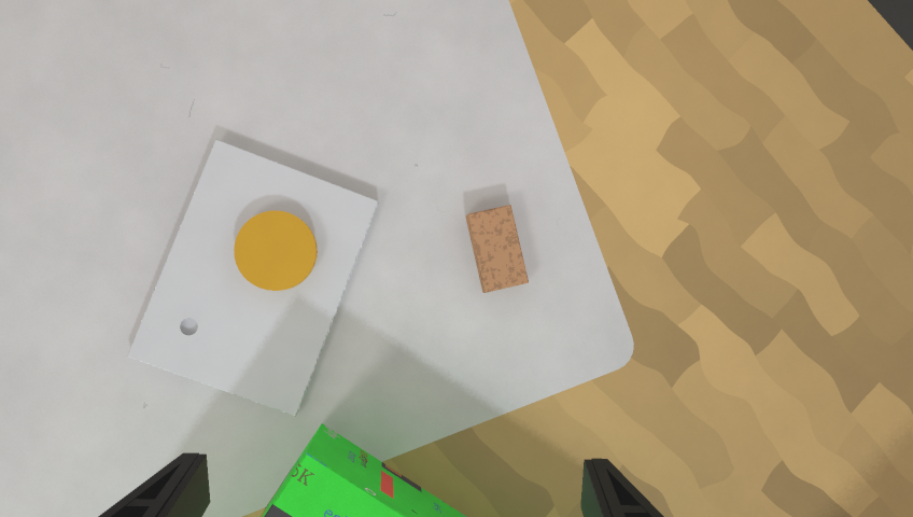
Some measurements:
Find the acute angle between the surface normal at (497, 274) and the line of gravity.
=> 0°
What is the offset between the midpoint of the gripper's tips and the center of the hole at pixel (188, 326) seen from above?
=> 121mm
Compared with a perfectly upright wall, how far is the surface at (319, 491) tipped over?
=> 90°
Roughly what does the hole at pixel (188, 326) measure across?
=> 10mm
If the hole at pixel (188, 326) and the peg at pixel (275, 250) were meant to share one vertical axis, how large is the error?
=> 68mm
